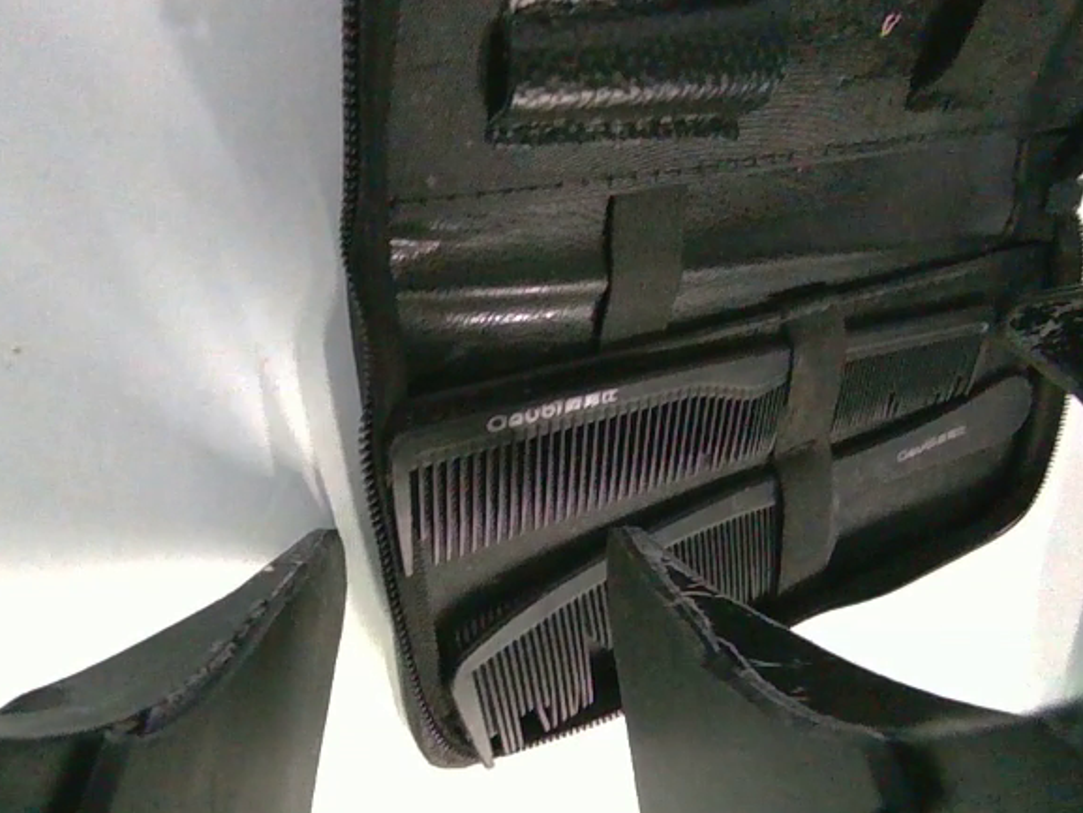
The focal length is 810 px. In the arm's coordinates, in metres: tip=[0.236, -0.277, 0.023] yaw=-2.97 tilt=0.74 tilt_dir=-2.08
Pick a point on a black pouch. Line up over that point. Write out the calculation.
Black pouch: at (710, 213)
Going straight down, the gripper lands at: (457, 540)
Offset right in the image ≈ 0.055 m
Offset up in the image ≈ 0.059 m
Image right, in the arm's axes = (cos(yaw), sin(yaw)) = (cos(-2.97), sin(-2.97)) = (-0.985, -0.171)
Image up, in the arm's axes = (-sin(yaw), cos(yaw)) = (0.171, -0.985)
Move = offset right × image right + offset up × image up = 0.055 × (-0.985, -0.171) + 0.059 × (0.171, -0.985) = (-0.044, -0.068) m
New position = tip + move = (0.236, -0.277) + (-0.044, -0.068) = (0.192, -0.345) m
Distance to move = √((-0.044)² + (-0.068)²) = 0.081 m
Lined up before moving (within 0.02 m)? 0.081 ≥ 0.02, so no
